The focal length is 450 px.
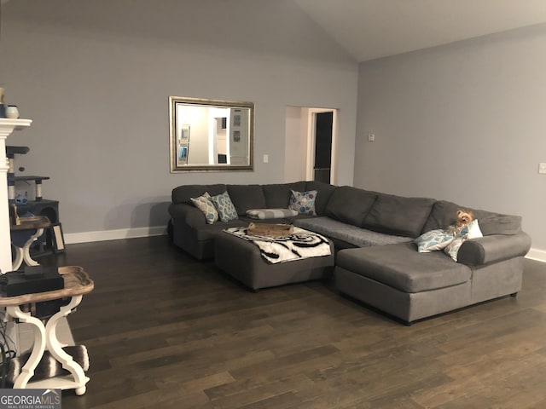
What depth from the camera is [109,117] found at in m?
5.88

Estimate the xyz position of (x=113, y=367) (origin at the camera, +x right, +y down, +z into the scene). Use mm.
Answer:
(-960, 981, 2713)

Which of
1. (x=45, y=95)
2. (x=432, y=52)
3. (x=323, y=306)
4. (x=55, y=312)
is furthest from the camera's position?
(x=432, y=52)

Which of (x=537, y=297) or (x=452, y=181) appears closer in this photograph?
(x=537, y=297)

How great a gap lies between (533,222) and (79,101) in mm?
5754

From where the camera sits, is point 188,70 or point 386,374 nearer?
point 386,374

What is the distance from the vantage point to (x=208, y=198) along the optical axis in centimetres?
563

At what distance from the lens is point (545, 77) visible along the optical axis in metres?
5.21

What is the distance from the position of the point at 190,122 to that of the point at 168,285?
2937mm

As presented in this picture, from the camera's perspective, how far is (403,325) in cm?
341

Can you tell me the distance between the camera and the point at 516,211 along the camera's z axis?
557 centimetres

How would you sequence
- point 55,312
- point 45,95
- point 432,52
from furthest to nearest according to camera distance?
point 432,52, point 45,95, point 55,312

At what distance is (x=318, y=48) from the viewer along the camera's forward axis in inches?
290

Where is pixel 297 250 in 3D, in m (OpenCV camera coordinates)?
(0.23, 0.43, 4.23)

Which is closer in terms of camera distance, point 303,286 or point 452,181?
point 303,286

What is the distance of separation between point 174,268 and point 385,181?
13.4ft

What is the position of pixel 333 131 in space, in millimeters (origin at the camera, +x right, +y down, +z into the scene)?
(1082, -1312, 8125)

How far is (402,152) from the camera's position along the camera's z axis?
23.4 ft

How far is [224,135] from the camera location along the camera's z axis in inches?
267

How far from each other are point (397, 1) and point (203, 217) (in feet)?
12.3

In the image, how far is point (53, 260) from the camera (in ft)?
16.6

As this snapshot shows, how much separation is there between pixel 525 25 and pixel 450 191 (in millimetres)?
2238

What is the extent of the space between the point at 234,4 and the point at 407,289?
4.90 meters
